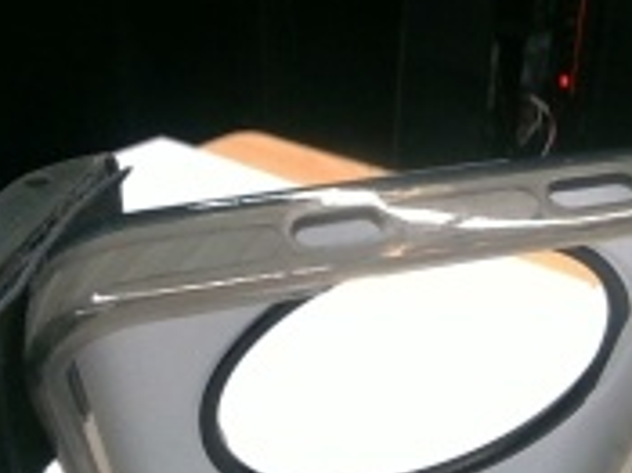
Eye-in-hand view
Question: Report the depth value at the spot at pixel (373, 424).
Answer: 35.9 centimeters

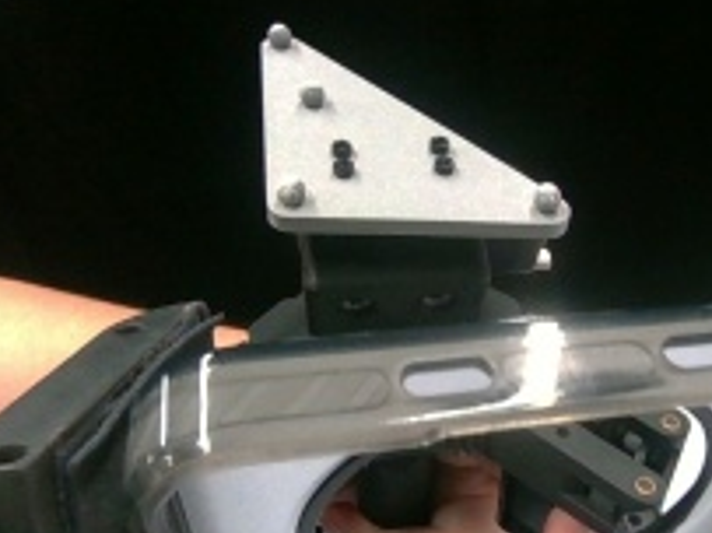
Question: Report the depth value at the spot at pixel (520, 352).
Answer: 7.6 centimeters

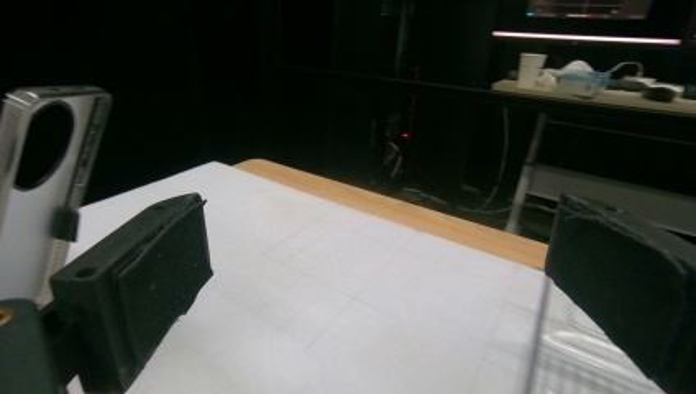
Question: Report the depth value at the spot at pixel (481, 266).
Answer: 38.7 centimeters

